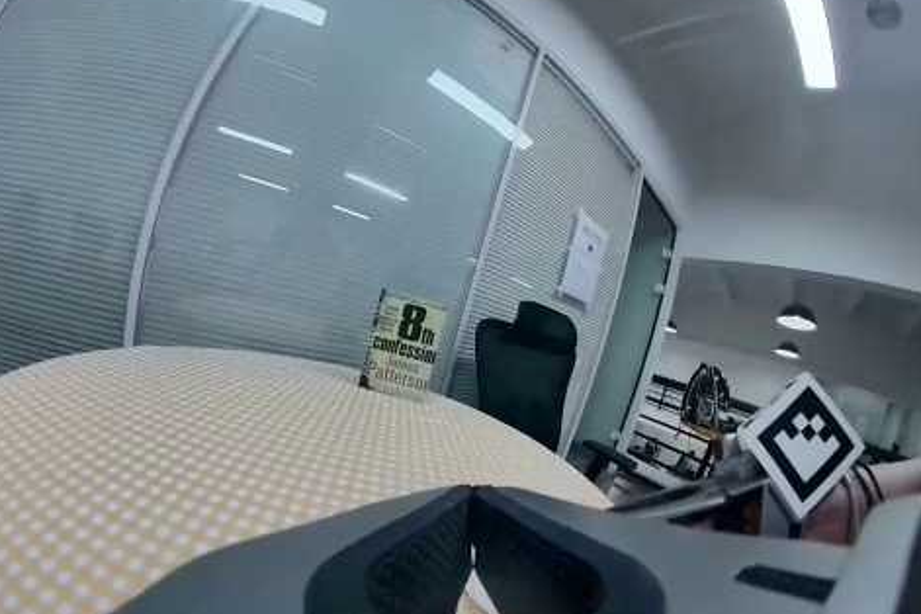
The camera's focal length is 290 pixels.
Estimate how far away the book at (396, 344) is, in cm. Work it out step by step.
True span ≈ 17.1 cm
Edge pixels: (370, 337), (437, 356)
Span in the image = √((437 − 370)² + (356 − 337)²) = 70 px
Distance = focal length × true span ÷ span in the image = 290 × 17.1 ÷ 70 = 70.8 cm
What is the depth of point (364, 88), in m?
0.761
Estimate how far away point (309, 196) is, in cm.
77.5
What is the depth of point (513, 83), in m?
1.045
